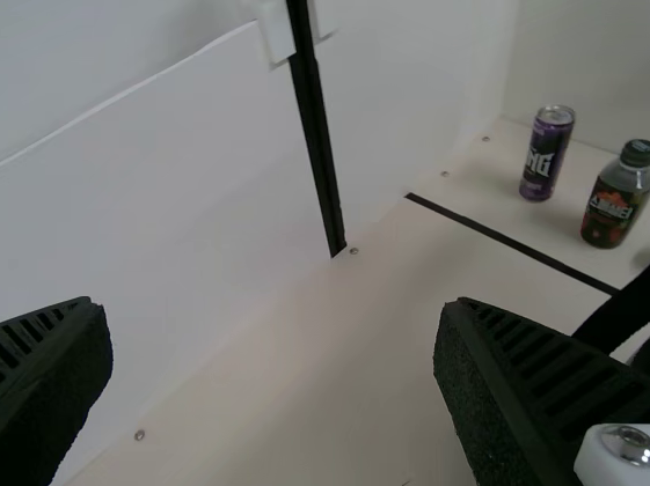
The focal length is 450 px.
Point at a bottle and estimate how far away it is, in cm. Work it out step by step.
Pixel: (625, 184)
Edge pixels: (592, 245), (649, 141)
Apparent size = √((649 - 592)² + (245 - 141)²) = 119 px
True size ≈ 16.5 cm
Depth = focal length · true size / apparent size = 450 · 16.5 / 119 = 62.4 cm
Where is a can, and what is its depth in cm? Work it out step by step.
Pixel: (555, 120)
Edge pixels: (532, 201), (559, 105)
Apparent size = √((559 - 532)² + (201 - 105)²) = 100 px
True size ≈ 15.8 cm
Depth = focal length · true size / apparent size = 450 · 15.8 / 100 = 71.1 cm
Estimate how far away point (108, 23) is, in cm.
40.2
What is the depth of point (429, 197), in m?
0.83
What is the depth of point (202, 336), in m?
0.65
